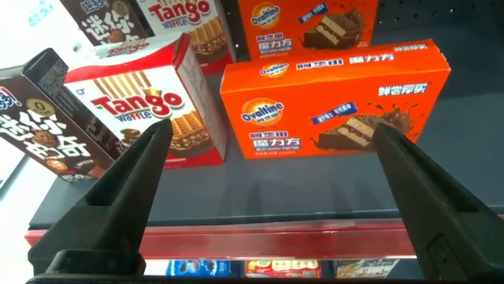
- Distance, the orange box at column 335, row 99 to the wafer box at column 150, row 102? Reply in plain English.
- About 15.3 centimetres apart.
- Longest visible extent of the orange box at column 335, row 99? Reply in plain English.
- 17.1 centimetres, roughly.
